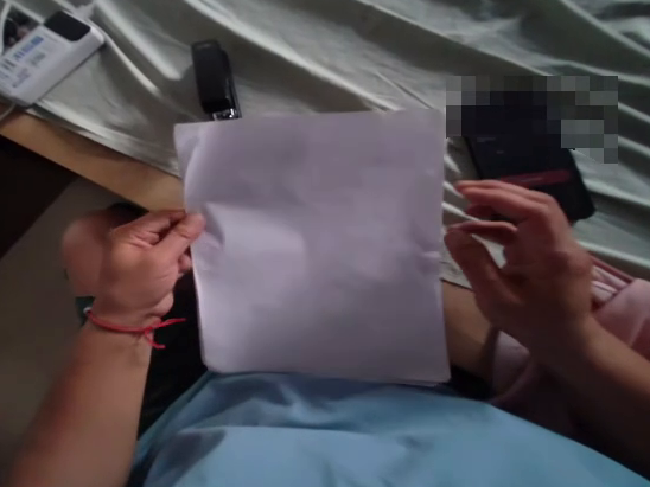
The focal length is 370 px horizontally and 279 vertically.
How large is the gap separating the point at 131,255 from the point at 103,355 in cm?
10.0

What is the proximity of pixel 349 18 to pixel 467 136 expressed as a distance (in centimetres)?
21.5

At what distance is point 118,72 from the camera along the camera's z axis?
383mm

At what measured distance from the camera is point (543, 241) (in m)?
0.24

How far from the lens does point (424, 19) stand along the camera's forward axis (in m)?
0.39

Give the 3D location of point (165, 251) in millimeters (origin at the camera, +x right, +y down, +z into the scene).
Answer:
(-119, 8, 259)

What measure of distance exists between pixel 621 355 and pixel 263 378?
0.26 meters

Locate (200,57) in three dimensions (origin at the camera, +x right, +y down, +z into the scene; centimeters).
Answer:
(-12.6, -24.7, 34.5)

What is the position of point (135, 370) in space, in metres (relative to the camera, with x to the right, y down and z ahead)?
(-0.151, 0.133, 0.280)

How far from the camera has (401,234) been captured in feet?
1.09

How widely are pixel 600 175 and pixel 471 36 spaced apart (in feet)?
0.71

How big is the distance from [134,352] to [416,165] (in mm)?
295

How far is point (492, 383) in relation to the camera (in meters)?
0.34

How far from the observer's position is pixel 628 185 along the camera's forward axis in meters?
0.37

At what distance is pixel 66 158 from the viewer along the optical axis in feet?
1.25

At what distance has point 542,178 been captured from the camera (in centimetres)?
36.2

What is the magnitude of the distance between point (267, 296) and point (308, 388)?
0.10 m

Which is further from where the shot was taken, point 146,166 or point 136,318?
point 146,166

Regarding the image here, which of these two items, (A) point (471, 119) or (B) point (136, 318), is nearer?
(B) point (136, 318)

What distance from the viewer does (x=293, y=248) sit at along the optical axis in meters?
0.32
